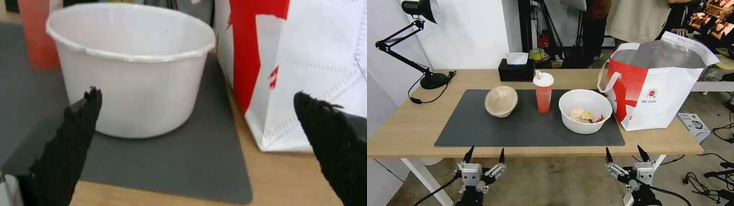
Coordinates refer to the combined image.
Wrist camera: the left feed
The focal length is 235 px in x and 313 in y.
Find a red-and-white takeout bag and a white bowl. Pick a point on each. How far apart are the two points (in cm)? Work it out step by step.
Red-and-white takeout bag: pixel (314, 31), depth ≈ 25.5 cm
White bowl: pixel (133, 67), depth ≈ 24.1 cm
Offset in the image plane ≈ 19.8 cm
Depth offset = 25.5 - 24.1 = 1.4 cm
Total distance = √(offset in the image plane² + depth offset²) = √(19.8² + 1.4²) = 19.8 cm
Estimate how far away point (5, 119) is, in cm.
30.4
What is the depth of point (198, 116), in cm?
34.6
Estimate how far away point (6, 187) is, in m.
0.07
